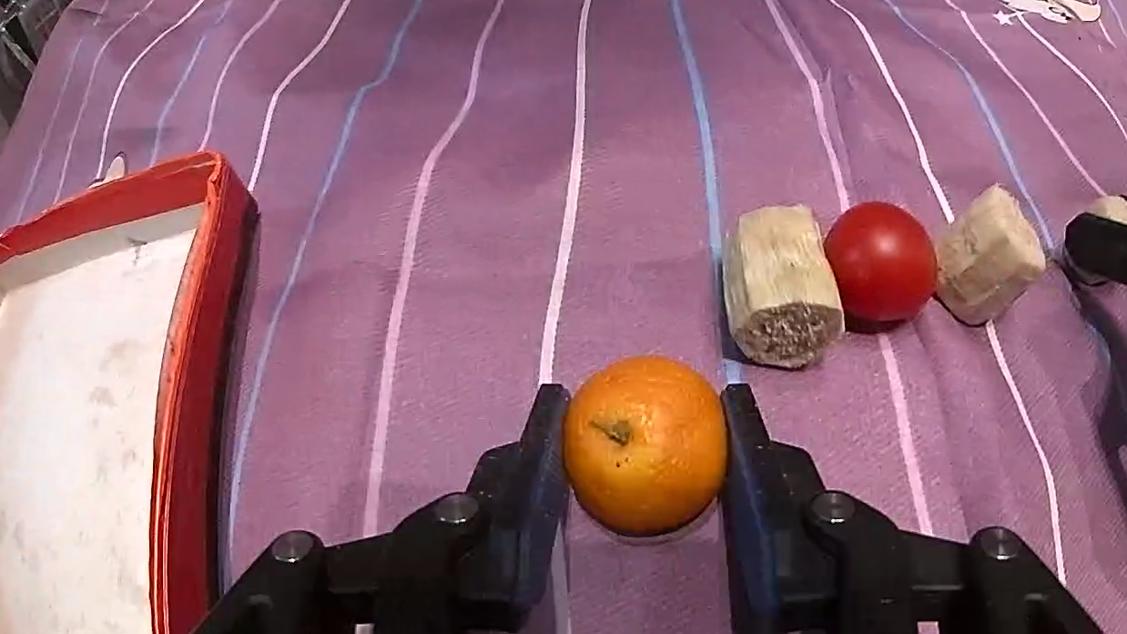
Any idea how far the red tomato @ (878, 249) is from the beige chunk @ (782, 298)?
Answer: Roughly 0.032 m in a straight line.
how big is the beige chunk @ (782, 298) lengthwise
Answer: 0.040 m or so.
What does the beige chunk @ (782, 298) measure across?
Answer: Maybe 0.026 m.
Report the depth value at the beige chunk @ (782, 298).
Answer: Looks like 0.121 m.
